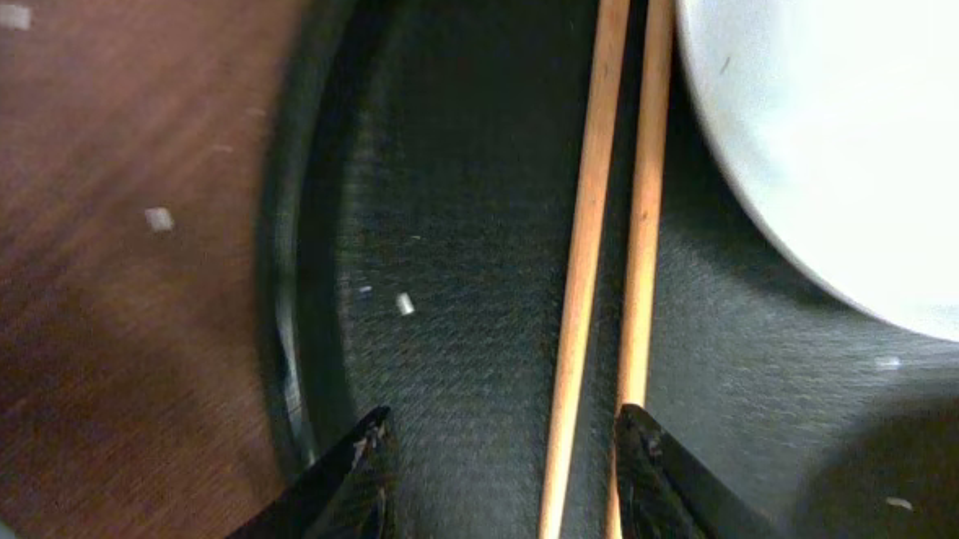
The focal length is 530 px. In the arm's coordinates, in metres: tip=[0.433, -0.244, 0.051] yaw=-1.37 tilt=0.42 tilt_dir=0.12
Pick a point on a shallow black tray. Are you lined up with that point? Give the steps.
Shallow black tray: pixel (840, 414)
Where the gripper would land: (500, 360)
Error right in the picture ≈ 0.102 m
Error up in the picture ≈ -0.018 m
Picture right, in the arm's axes = (cos(yaw), sin(yaw)) = (cos(-1.37), sin(-1.37)) = (0.199, -0.980)
Picture up, in the arm's axes = (-sin(yaw), cos(yaw)) = (0.980, 0.199)
Move = error right × picture right + error up × picture up = 0.102 × (0.199, -0.980) + (-0.018) × (0.980, 0.199) = (0.003, -0.104) m
Target = tip + move = (0.433, -0.244) + (0.003, -0.104) = (0.436, -0.348) m
Length of the move = √(0.003² + (-0.104)²) = 0.104 m
Lined up (within 0.02 m)? 0.104 ≥ 0.02, so no
